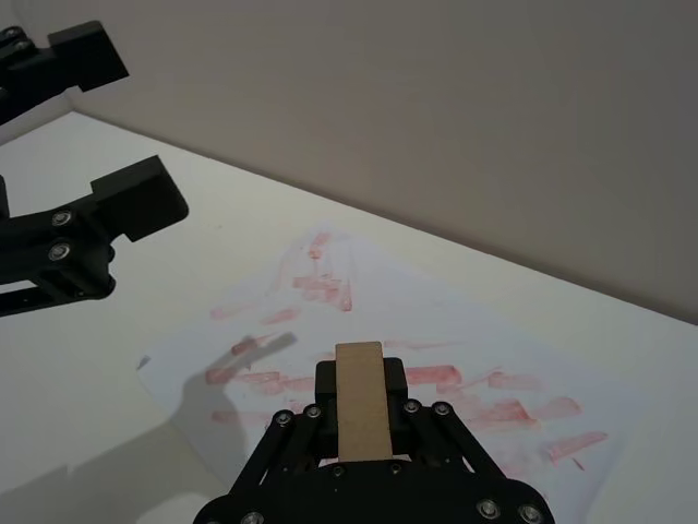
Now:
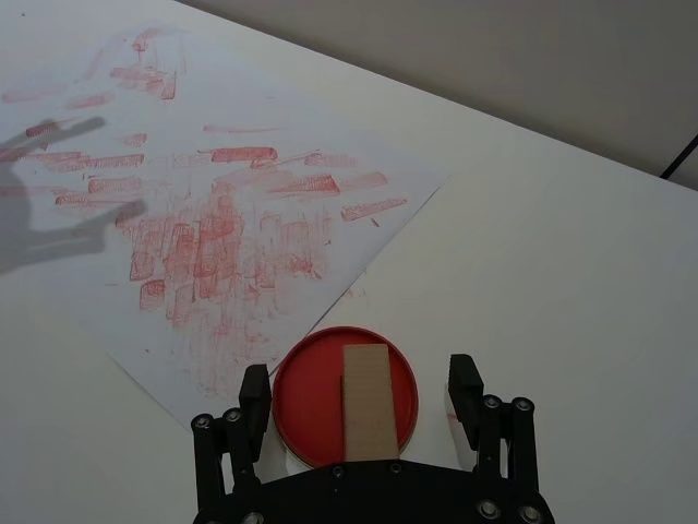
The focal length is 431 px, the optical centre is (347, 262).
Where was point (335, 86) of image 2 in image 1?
[504, 291]
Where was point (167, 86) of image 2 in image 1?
[343, 296]
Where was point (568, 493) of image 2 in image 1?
out of view
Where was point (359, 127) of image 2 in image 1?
[537, 339]
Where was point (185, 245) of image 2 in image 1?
hidden
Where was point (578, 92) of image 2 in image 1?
out of view
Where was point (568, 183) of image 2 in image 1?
out of view
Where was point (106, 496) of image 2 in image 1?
out of view
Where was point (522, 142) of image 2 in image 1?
out of view
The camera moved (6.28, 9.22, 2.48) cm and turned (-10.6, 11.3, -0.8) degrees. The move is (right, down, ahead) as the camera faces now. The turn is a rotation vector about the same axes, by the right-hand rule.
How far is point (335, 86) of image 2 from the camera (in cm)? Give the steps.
In image 1: (504, 291)
Lens distortion: small
Corrected for the turn = (504, 291) rotated by (10.6, -11.3, 0.8) degrees = (413, 213)
Disparity in y = 213 - 86 = 127 px
Pixels from centre = 213 - 262 = -49 px
Depth = (focal length * move down - pixels from centre * move ahead) / disparity = (431 * 9.22 - (-49) * 2.48) / 127 = (3973.82 - (-121.52)) / 127 = 4095.34 / 127 = 32.2 cm
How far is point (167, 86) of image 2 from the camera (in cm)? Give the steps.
In image 1: (343, 296)
Lens distortion: small
Corrected for the turn = (343, 296) rotated by (10.6, -11.3, 0.8) degrees = (256, 215)
Disparity in y = 215 - 86 = 129 px
Pixels from centre = 215 - 262 = -47 px
Depth = (focal length * move down - pixels from centre * move ahead) / disparity = (431 * 9.22 - (-47) * 2.48) / 129 = (3973.82 - (-116.56)) / 129 = 4090.38 / 129 = 31.7 cm
